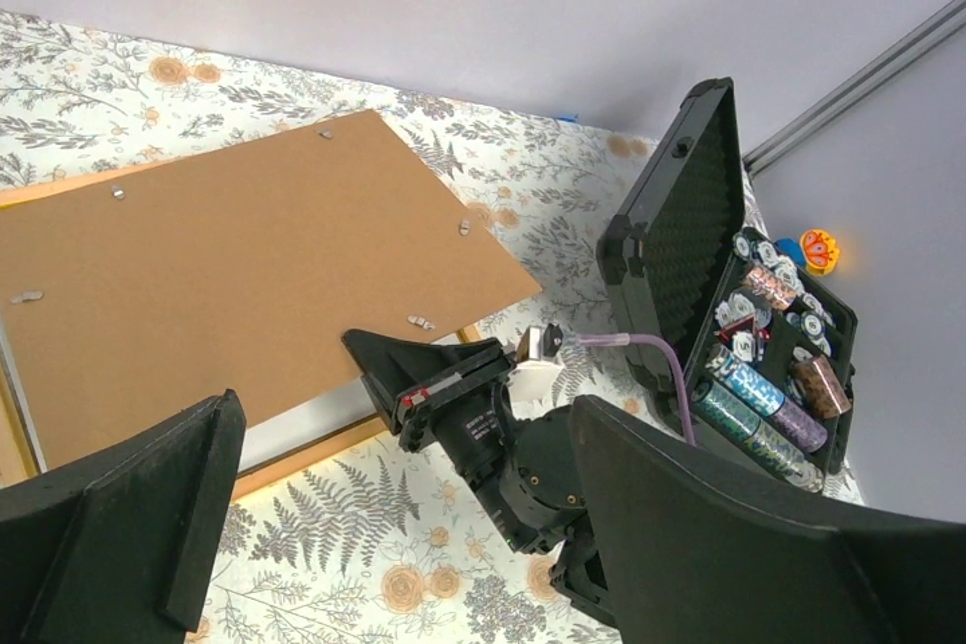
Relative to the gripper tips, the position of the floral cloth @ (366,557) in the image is lower.
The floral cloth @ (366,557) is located 0.411 m from the end effector's fingertips.
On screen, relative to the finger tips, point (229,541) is lower.
